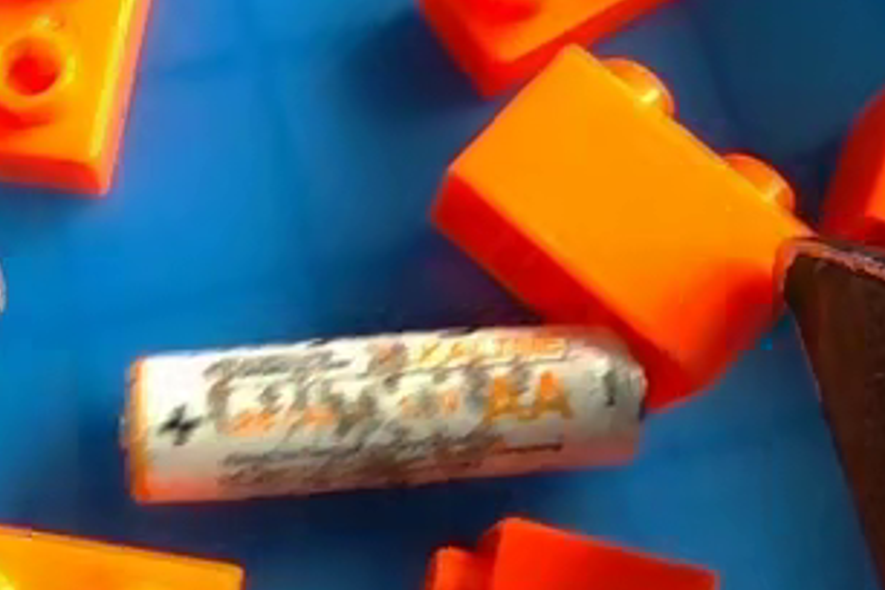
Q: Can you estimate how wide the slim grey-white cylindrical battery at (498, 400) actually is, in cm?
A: Roughly 1.3 cm.
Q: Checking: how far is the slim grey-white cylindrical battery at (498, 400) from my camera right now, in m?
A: Around 0.100 m.
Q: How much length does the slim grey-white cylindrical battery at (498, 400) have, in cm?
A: around 4.6 cm
